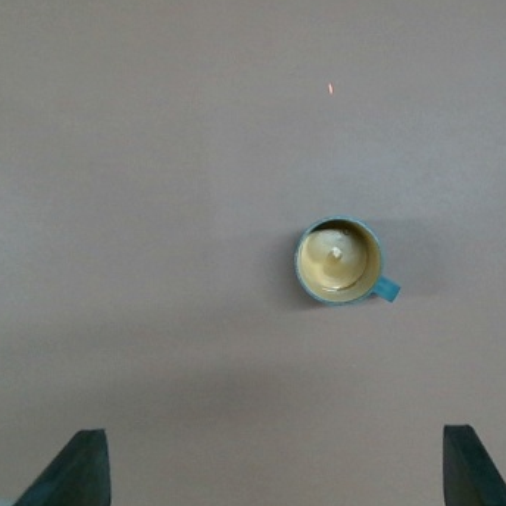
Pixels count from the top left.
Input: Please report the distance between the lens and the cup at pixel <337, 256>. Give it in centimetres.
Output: 62.0cm
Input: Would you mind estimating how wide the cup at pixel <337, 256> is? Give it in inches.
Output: 3.6in
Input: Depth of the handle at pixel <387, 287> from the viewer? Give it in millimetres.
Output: 613mm
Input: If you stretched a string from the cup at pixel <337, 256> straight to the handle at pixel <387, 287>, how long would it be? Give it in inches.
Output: 2.5in
